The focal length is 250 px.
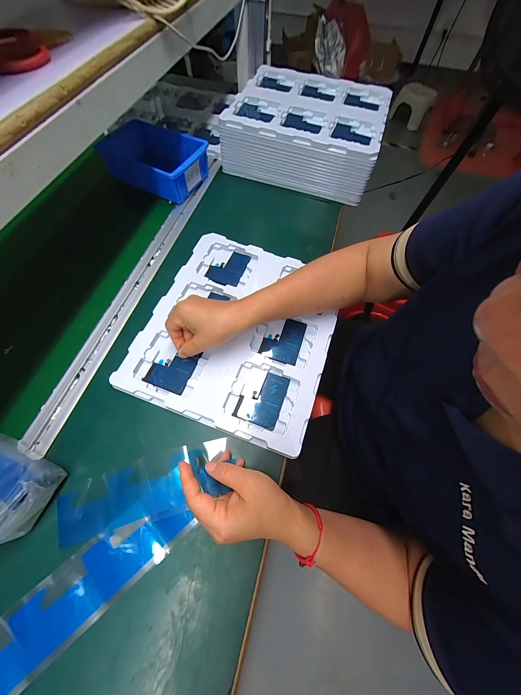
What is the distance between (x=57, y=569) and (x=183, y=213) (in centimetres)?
59.0

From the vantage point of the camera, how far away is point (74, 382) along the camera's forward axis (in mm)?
365

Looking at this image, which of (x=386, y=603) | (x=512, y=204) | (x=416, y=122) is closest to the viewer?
(x=512, y=204)

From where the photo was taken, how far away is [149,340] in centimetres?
37.6

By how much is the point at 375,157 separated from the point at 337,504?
25.43 inches

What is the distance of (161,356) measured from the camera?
14.71 inches

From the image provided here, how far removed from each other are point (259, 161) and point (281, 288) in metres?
0.37

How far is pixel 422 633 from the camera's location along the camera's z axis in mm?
253

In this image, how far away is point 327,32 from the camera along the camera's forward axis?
1759 millimetres

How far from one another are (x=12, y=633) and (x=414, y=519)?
438 mm

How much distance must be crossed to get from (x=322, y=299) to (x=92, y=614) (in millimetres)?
446

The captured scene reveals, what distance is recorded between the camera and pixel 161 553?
0.28 meters

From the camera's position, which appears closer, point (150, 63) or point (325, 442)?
point (150, 63)

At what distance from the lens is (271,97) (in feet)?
1.75

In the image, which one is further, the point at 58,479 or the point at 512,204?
the point at 58,479

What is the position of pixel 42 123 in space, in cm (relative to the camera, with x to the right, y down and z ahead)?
(-22.3, -22.9, 25.2)

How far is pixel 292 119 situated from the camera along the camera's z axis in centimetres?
50.4

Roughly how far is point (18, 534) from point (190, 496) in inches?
8.03

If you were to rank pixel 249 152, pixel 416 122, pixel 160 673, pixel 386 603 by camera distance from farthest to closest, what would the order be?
1. pixel 416 122
2. pixel 249 152
3. pixel 386 603
4. pixel 160 673

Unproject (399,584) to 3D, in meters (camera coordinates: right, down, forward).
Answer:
(0.161, 0.274, 0.285)

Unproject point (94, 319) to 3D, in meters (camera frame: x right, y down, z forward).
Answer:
(-0.340, -0.057, 0.503)

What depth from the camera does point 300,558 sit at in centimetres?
27.4

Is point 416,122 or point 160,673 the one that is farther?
point 416,122
